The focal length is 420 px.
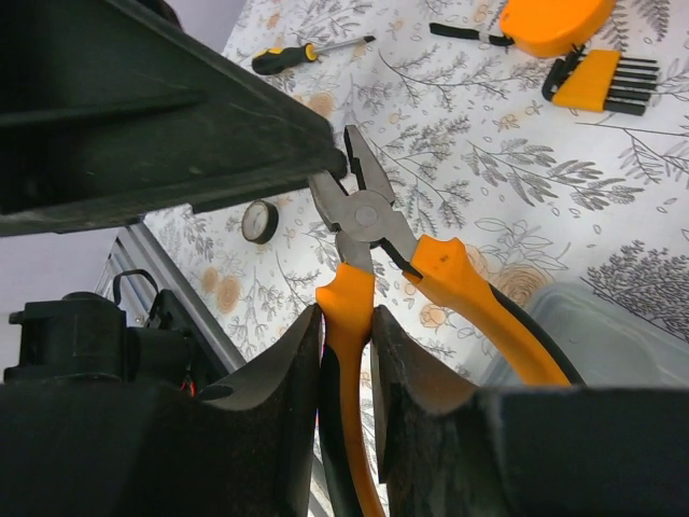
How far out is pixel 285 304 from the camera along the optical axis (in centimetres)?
37.3

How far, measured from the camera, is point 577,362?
217 millimetres

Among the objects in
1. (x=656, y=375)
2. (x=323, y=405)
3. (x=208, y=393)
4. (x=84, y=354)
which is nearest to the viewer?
(x=208, y=393)

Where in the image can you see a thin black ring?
(258,221)

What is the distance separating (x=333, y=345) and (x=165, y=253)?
0.472 meters

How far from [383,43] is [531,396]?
387 millimetres

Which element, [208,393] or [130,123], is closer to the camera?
[208,393]

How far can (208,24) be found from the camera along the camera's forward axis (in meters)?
0.565

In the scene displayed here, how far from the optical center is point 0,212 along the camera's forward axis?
0.092 metres

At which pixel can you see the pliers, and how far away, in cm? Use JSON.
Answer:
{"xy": [361, 210], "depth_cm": 14.7}

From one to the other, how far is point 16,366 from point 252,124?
12.86 inches

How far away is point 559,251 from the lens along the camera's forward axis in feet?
0.782

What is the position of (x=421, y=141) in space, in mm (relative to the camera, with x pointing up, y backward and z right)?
(91, -316, 55)

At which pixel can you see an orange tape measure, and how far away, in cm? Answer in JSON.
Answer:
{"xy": [549, 16], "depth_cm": 25.0}

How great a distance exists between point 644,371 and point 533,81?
18.4 centimetres

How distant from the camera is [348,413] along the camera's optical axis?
0.394 ft

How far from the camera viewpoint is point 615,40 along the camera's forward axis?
0.797 ft

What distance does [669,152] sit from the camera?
0.703ft

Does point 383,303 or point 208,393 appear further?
point 383,303

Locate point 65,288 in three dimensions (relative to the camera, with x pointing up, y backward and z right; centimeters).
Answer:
(-3.7, -63.0, -42.8)
